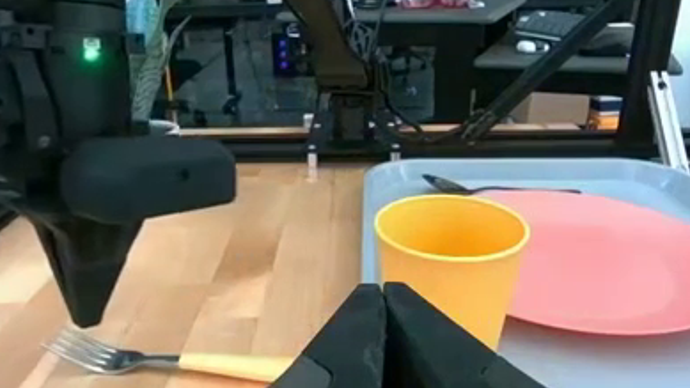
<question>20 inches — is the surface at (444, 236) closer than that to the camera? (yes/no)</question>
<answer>Yes</answer>
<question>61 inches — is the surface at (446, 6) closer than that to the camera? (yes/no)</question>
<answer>Yes</answer>
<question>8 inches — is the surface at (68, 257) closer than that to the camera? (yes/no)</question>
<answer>No</answer>
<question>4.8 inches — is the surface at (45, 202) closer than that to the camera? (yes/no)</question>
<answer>No</answer>
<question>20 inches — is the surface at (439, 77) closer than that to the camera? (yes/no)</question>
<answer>No</answer>
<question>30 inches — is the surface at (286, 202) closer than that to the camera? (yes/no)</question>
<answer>Yes</answer>
